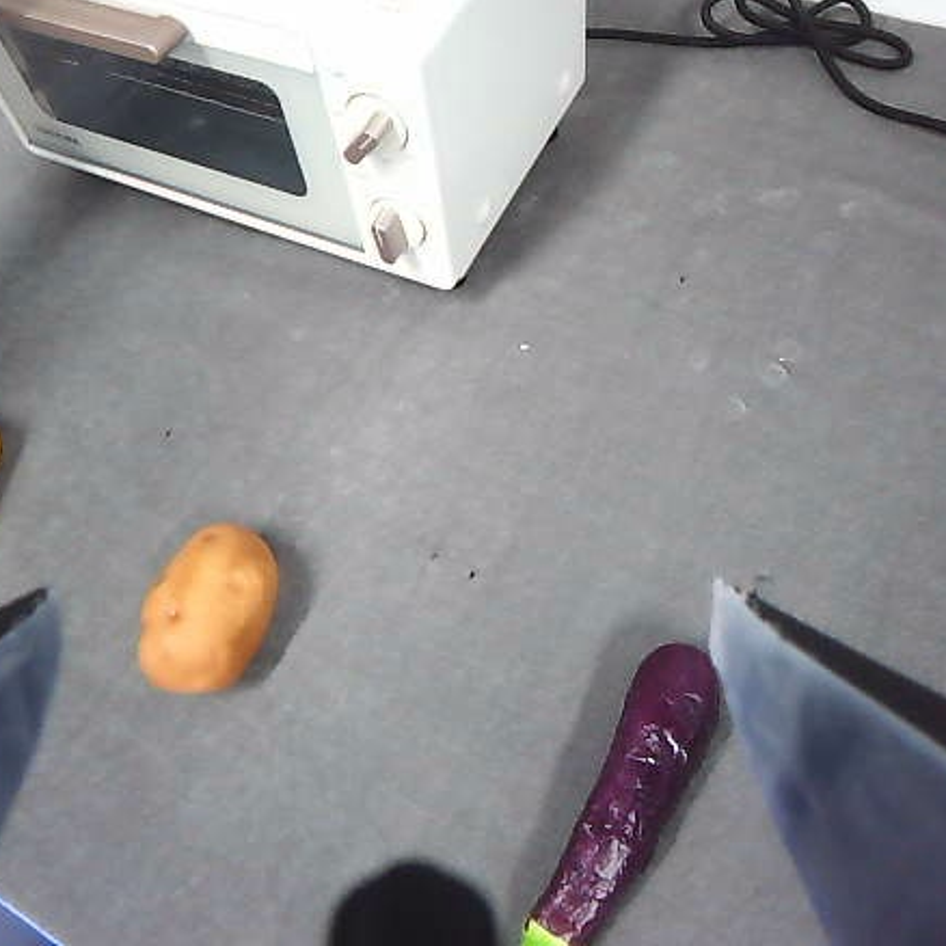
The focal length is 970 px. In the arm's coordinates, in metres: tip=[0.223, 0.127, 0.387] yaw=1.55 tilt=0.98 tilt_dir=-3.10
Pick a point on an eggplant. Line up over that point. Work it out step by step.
Eggplant: at (672, 713)
Spot straight below the gripper: below the image
Offset right in the image ~ 0.029 m
Offset up in the image ~ -0.023 m (as if seen from straight overhead; perspective puts the point's pixel above the landing spot)
Image right, in the arm's axes = (cos(yaw), sin(yaw)) = (cos(1.55), sin(1.55)) = (0.021, 1.000)
Image up, in the arm's axes = (-sin(yaw), cos(yaw)) = (-1.000, 0.021)
Move = offset right * image right + offset up * image up = 0.029 * (0.021, 1.000) + (-0.023) * (-1.000, 0.021) = (0.024, 0.029) m
New position = tip + move = (0.223, 0.127) + (0.024, 0.029) = (0.247, 0.156) m
Length of the move = sqrt(0.024**2 + 0.029**2) = 0.038 m
Already lined up (within 0.02 m)? 0.038 >= 0.02, so no
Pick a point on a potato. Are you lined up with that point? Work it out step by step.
Potato: at (197, 584)
Spot straight below the gripper: below the image
Offset right in the image ~ -0.129 m
Offset up in the image ~ 0.159 m
Image right, in the arm's axes = (cos(yaw), sin(yaw)) = (cos(1.55), sin(1.55)) = (0.021, 1.000)
Image up, in the arm's axes = (-sin(yaw), cos(yaw)) = (-1.000, 0.021)
Move = offset right * image right + offset up * image up = -0.129 * (0.021, 1.000) + 0.159 * (-1.000, 0.021) = (-0.162, -0.126) m
New position = tip + move = (0.223, 0.127) + (-0.162, -0.126) = (0.061, 0.001) m
Length of the move = sqrt((-0.162)**2 + (-0.126)**2) = 0.205 m
Lined up (within 0.02 m)? 0.205 >= 0.02, so no
